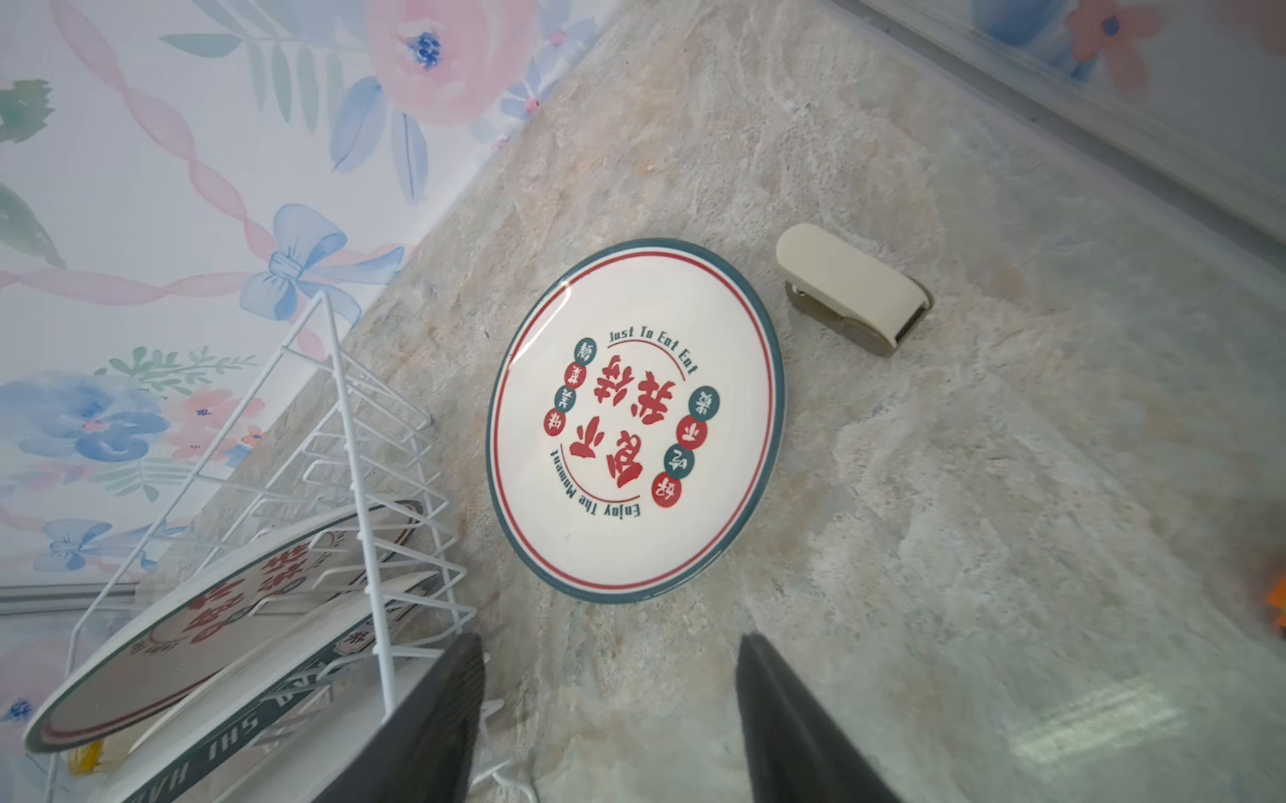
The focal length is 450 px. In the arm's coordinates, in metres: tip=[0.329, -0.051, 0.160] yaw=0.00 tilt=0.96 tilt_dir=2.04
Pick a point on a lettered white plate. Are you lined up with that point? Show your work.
Lettered white plate: at (637, 420)
Where the gripper would land if lowered vertically: (775, 612)
Gap right in the picture: about -0.067 m
Gap up in the picture: about 0.097 m
Picture right, in the arm's axes = (cos(yaw), sin(yaw)) = (cos(0.00), sin(0.00)) = (1.000, 0.000)
Picture up, in the arm's axes = (-sin(yaw), cos(yaw)) = (0.000, 1.000)
Move = gap right * picture right + gap up * picture up = -0.067 * (1.000, 0.000) + 0.097 * (0.000, 1.000) = (-0.067, 0.097) m
Target = tip + move = (0.329, -0.051) + (-0.067, 0.097) = (0.262, 0.046) m
Distance to move = sqrt((-0.067)^2 + 0.097^2) = 0.118 m
Lined up (within 0.02 m)? 0.118 >= 0.02, so no
